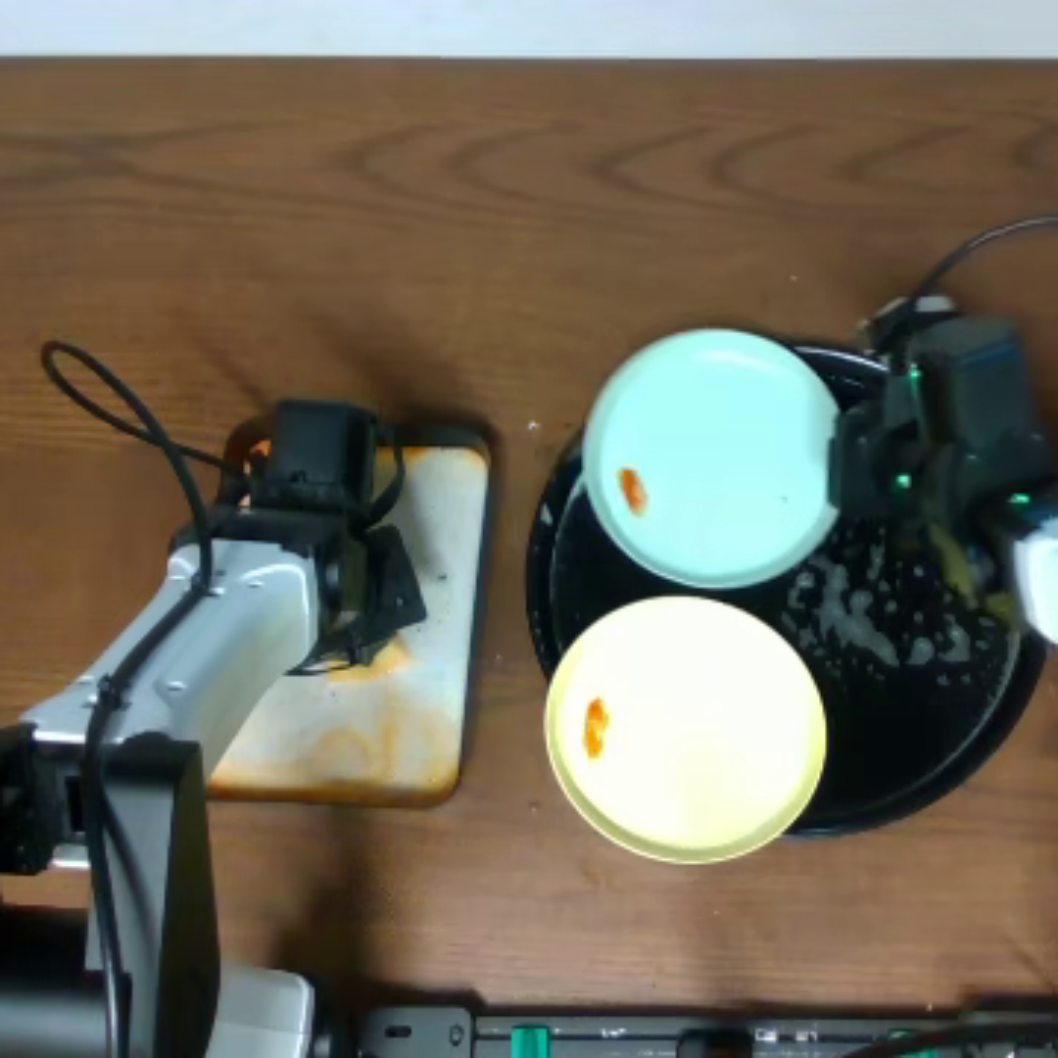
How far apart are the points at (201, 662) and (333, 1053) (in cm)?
28.5
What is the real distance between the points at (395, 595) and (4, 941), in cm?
39.6
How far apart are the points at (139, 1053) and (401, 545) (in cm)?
42.9
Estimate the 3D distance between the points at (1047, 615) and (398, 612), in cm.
39.3
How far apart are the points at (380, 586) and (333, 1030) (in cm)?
26.2
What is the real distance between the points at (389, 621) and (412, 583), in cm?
2.8
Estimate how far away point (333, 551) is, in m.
0.667
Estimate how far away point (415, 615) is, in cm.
83.3
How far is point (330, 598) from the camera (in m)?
0.664
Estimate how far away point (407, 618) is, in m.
0.833
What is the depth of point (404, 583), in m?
0.836
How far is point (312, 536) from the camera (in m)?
0.649
